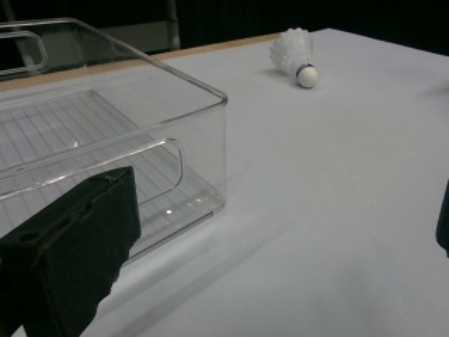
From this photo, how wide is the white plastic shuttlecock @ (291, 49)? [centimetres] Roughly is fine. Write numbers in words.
Five centimetres
